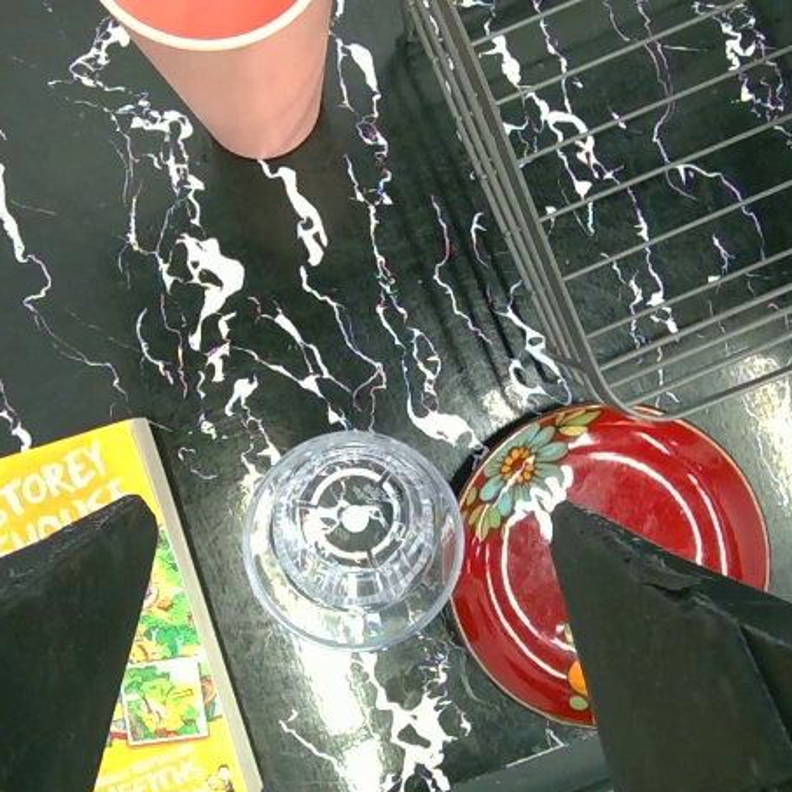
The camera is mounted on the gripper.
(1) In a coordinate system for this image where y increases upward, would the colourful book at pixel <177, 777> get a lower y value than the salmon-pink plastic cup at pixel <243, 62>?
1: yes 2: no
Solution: 1
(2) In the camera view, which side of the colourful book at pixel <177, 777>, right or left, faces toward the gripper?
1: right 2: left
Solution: 1
